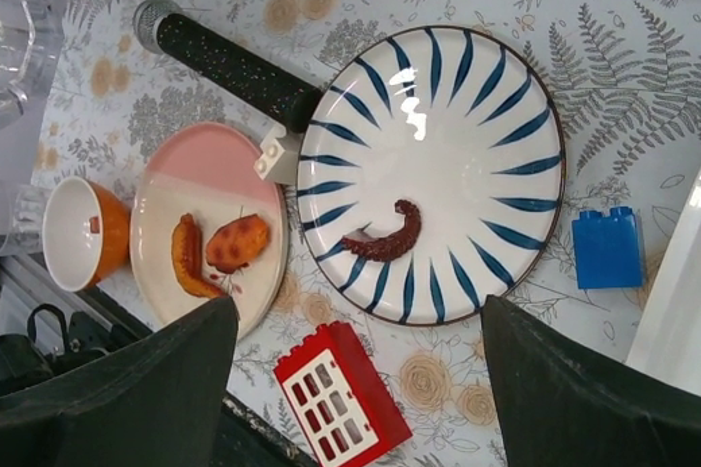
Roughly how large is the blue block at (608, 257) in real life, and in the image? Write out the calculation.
Real span ≈ 3.7 cm
Edge pixels: (604, 216), (611, 286)
Span in the image = √((611 − 604)² + (286 − 216)²) = 70 px
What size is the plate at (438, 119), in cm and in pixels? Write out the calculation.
Real span ≈ 20.1 cm
Edge pixels: (431, 27), (431, 324)
Span in the image = 324 − 27 = 297 px
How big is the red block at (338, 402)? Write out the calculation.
Real span ≈ 9.6 cm
Edge pixels: (303, 341), (371, 461)
Span in the image = √((371 − 303)² + (461 − 341)²) = 138 px
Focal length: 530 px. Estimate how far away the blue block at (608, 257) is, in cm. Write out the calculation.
Depth = focal length × real span ÷ span in the image = 530 × 3.7 ÷ 70 = 28.0 cm
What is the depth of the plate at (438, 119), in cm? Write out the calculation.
Depth = focal length × real span ÷ span in the image = 530 × 20.1 ÷ 297 = 35.9 cm
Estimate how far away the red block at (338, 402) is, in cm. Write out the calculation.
Depth = focal length × real span ÷ span in the image = 530 × 9.6 ÷ 138 = 36.9 cm
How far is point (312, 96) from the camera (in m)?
0.403
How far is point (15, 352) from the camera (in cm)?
48.6
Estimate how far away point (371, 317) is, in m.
0.399
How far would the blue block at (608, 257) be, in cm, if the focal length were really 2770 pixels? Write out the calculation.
Depth = focal length × real span ÷ span in the image = 2770 × 3.7 ÷ 70 = 146.4 cm
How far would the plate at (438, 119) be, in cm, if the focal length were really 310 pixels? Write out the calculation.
Depth = focal length × real span ÷ span in the image = 310 × 20.1 ÷ 297 = 21.0 cm
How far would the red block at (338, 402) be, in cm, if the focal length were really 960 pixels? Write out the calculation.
Depth = focal length × real span ÷ span in the image = 960 × 9.6 ÷ 138 = 66.8 cm
